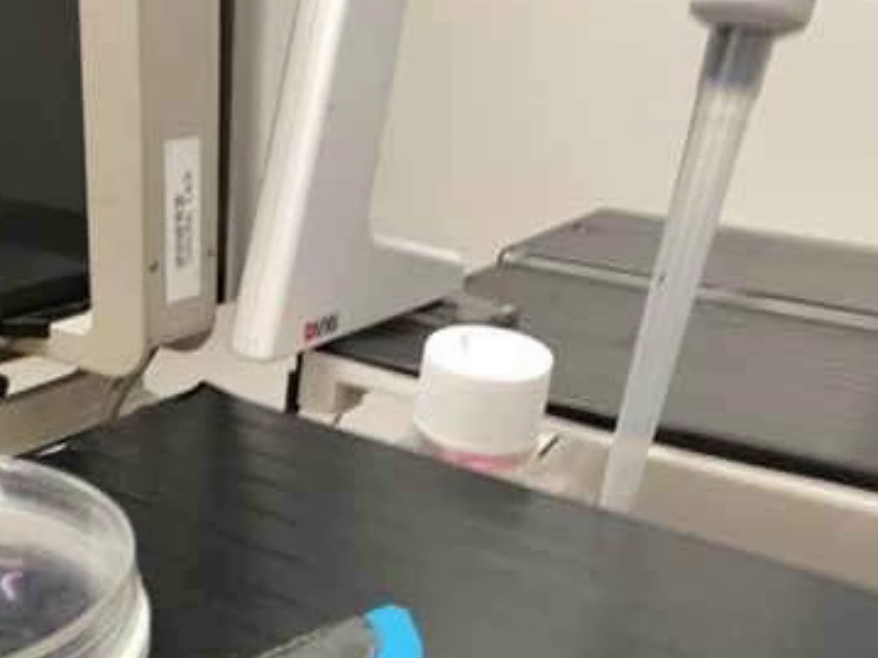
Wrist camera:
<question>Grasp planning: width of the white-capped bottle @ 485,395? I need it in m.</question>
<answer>about 0.038m</answer>
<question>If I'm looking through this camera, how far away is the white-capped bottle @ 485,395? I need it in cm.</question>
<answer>about 31.9cm</answer>
